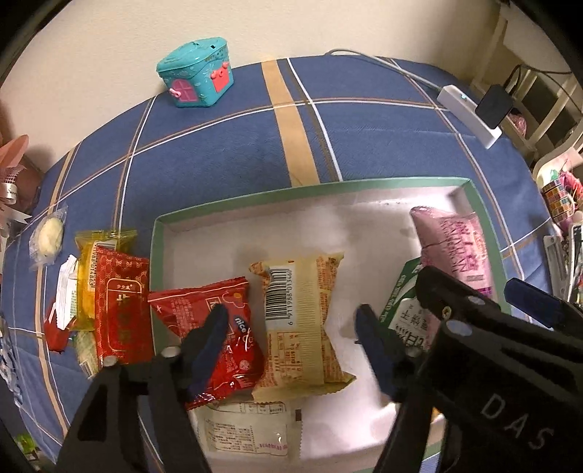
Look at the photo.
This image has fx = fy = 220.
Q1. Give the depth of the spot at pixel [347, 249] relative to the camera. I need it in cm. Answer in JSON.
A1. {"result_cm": 17.3}

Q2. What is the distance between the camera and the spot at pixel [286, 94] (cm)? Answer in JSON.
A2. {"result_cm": 23.5}

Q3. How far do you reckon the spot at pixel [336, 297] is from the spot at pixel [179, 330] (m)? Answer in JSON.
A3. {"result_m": 0.112}

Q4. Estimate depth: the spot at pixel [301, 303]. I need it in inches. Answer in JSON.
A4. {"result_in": 4.8}

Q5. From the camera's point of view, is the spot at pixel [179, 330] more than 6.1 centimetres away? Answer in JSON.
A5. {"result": true}

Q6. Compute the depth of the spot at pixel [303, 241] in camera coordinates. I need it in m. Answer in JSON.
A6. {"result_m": 0.177}

